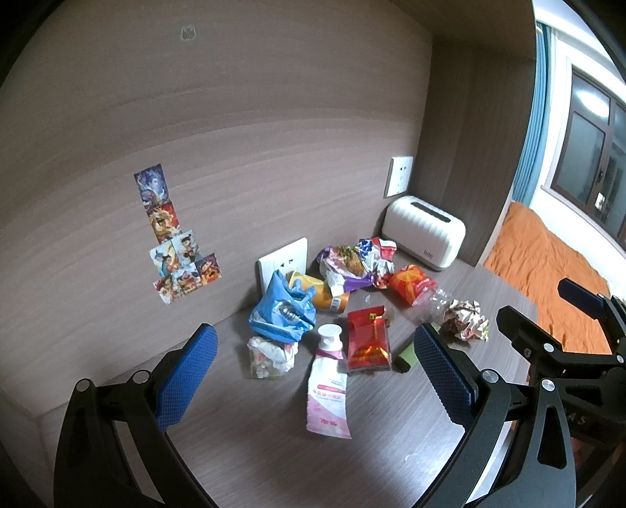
camera range gap the point at (340, 169) over the point at (316, 378) (mm): 76
sensor-to-point at (279, 326) distance (mm): 274
the point at (348, 156) depth value (mm): 346
the point at (174, 209) depth (from camera) (mm): 213
